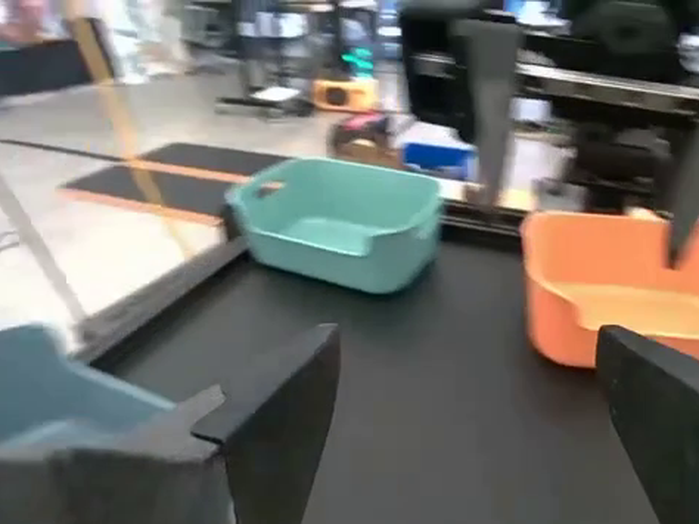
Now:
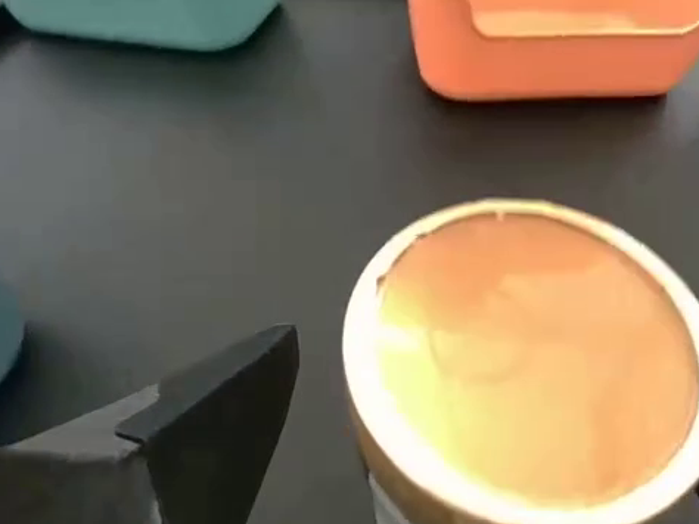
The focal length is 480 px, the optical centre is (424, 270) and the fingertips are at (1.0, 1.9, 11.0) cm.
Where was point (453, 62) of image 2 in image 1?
[558, 339]
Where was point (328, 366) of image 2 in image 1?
out of view
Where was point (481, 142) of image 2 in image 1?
[576, 404]
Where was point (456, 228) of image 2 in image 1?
out of view
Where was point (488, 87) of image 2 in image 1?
[586, 360]
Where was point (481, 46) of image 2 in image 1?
[582, 333]
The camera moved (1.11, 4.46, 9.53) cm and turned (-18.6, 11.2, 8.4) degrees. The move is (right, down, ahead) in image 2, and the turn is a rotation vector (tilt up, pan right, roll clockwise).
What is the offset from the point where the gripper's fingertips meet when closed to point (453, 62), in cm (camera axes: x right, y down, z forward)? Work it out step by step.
Match in image 1: (558, 339)
Lens distortion: small
With the camera's turn undone = (558, 339) rotated by (18.6, -11.2, -8.4) degrees = (458, 169)
Disparity in y = 169 − 62 = 107 px
Pixels from centre = 169 − 270 = -101 px
Depth = (focal length × move down − pixels from centre × move ahead) / disparity = (480 × 4.46 − (-101) × 9.53) / 107 = (2140.8 − (-962.53)) / 107 = 3103.33 / 107 = 29.0 cm
Right of the camera = (x − centre x) × depth / focal length = (453 − 424) × 29.0 / 480 = 1.8 cm
Down from the camera = (y − centre y) × depth / focal length = (62 − 270) × 29.0 / 480 = -12.6 cm
Offset = (right, down, depth) − fingertips = (1.8, -12.6, 29.0) − (1.0, 1.9, 11.0) = (0.8, -14.5, 18.0) cm
Between the fingers? no
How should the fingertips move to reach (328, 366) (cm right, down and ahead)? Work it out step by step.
Match in image 1: out of view, so can't triangulate
Depth ≈ 19.1 cm
Right of the camera = (x − centre x) × depth / focal length = (328 − 424) × 19.1 / 480 = -3.8 cm
Down from the camera = (y − centre y) × depth / focal length = (366 − 270) × 19.1 / 480 = 3.8 cm
Offset = (right, down, depth) − fingertips = (-3.8, 3.8, 19.1) − (1.0, 1.9, 11.0) = (-4.8, 1.9, 8.1) cm
Between the fingers? no
